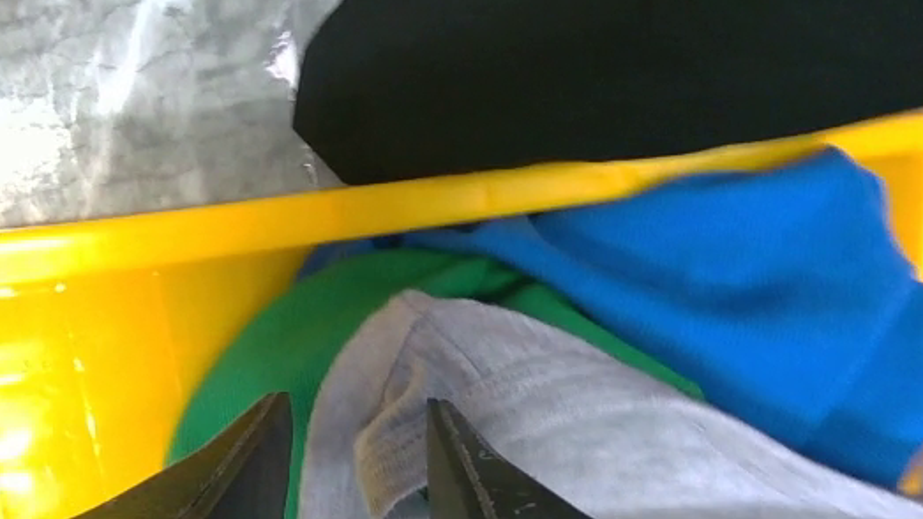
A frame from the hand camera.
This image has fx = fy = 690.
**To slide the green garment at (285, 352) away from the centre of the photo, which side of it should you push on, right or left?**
right

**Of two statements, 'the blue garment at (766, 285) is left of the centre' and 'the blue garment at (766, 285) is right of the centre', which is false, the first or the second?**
the first

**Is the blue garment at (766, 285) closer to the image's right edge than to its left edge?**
yes

